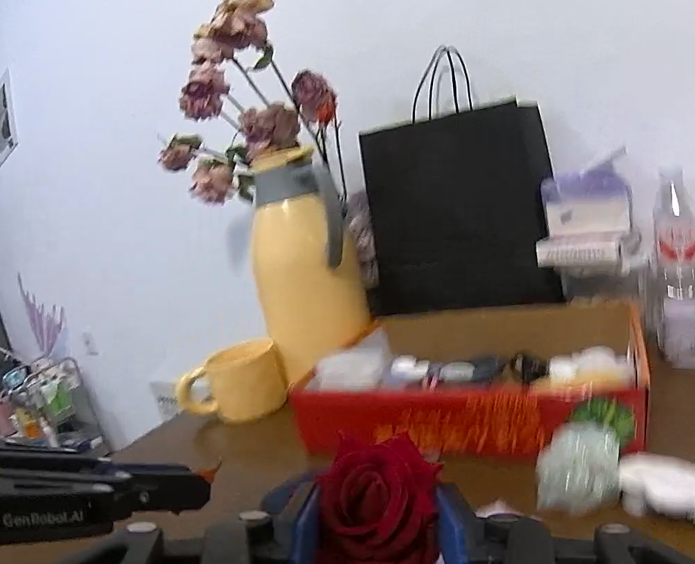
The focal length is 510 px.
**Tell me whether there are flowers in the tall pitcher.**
Yes, there are.

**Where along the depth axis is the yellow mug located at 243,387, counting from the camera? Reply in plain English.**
In camera coordinates, the yellow mug located at 243,387 has a depth of 23.5 in.

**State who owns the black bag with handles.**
The photo can't show that.

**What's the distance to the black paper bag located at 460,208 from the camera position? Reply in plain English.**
The photo places the black paper bag located at 460,208 at a depth of 25.2 in.

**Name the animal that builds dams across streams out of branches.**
The beaver.

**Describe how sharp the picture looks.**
The picture is somewhat soft and blurry, especially around the items in and near the open box.

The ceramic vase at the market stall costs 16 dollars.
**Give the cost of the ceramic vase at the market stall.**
The ceramic vase costs 16 dollars.

